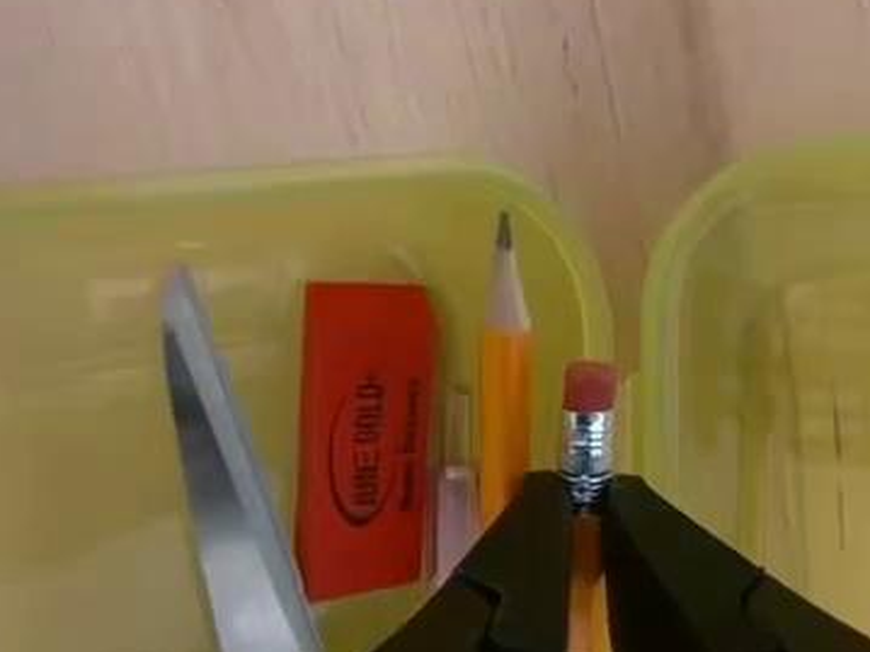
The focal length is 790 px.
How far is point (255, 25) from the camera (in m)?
0.140
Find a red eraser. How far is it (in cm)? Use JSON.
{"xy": [364, 437], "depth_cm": 13.1}
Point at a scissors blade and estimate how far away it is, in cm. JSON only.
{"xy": [221, 500], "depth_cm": 13.3}
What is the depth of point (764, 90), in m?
0.139
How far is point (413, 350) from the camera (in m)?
0.129
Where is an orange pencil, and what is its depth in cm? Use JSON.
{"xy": [587, 454], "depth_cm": 10.2}
